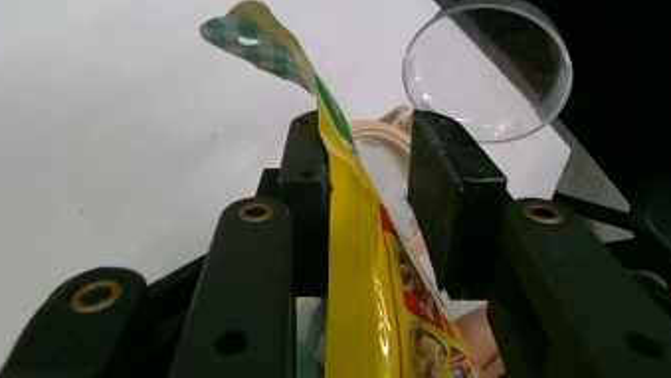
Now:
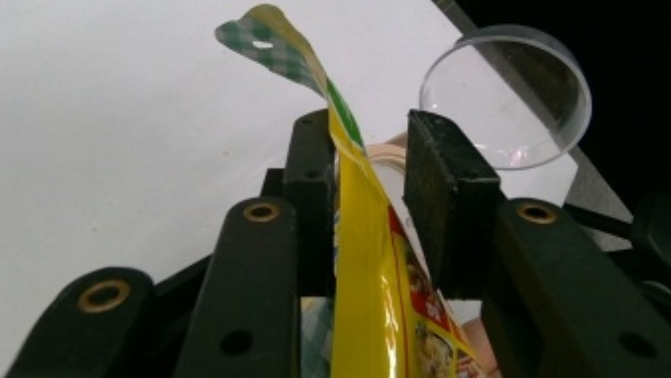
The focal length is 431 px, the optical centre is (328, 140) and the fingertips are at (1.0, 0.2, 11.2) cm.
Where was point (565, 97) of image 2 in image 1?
[546, 68]
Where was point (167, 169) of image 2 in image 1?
[155, 152]
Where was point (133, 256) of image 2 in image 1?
[121, 237]
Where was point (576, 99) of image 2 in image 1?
[558, 69]
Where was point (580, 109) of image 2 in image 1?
[562, 79]
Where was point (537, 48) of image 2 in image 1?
[516, 15]
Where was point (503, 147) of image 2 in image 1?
[488, 121]
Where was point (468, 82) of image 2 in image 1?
[450, 55]
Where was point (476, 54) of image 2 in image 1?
[456, 25]
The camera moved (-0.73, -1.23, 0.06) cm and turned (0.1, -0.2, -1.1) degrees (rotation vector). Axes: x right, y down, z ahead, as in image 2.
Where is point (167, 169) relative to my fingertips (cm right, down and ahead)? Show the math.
Match in image 1: (155, 152)
Lens distortion: small
Without the rotation = (155, 152) rotated by (-0.1, 0.2, 1.1) degrees = (157, 149)
Parallax in y = 149 - 169 = -20 px
Pixels from centre = 149 - 140 = 9 px
Depth = (focal length · move down - pixels from centre · move ahead) / parallax = (431 · (-1.23) - 9 · 0.06) / (-20) = (-530.13 - 0.54) / (-20) = -530.67 / (-20) = 26.5 cm
Right of the camera = (x - centre x) · depth / focal length = (167 - 328) · 26.5 / 431 = -9.9 cm
Down from the camera = (y - centre y) · depth / focal length = (169 - 140) · 26.5 / 431 = 1.8 cm
Offset = (right, down, depth) - fingertips = (-9.9, 1.8, 26.5) - (1.0, 0.2, 11.2) = (-10.9, 1.6, 15.3) cm
Would closing now pinch that exact spot? no
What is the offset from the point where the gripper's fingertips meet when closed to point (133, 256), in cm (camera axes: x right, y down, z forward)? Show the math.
Match in image 1: (121, 237)
Lens distortion: small
Without the rotation = (121, 237) rotated by (-0.1, 0.2, 1.1) degrees = (121, 234)
Parallax in y = 234 - 256 = -22 px
Pixels from centre = 234 - 140 = 94 px
Depth = (focal length · move down - pixels from centre · move ahead) / parallax = (431 · (-1.23) - 94 · 0.06) / (-22) = (-530.13 - 5.64) / (-22) = -535.77 / (-22) = 24.4 cm
Right of the camera = (x - centre x) · depth / focal length = (133 - 328) · 24.4 / 431 = -11.0 cm
Down from the camera = (y - centre y) · depth / focal length = (256 - 140) · 24.4 / 431 = 6.6 cm
Offset = (right, down, depth) - fingertips = (-11.0, 6.6, 24.4) - (1.0, 0.2, 11.2) = (-12.0, 6.4, 13.2) cm
Would closing now pinch that exact spot? no
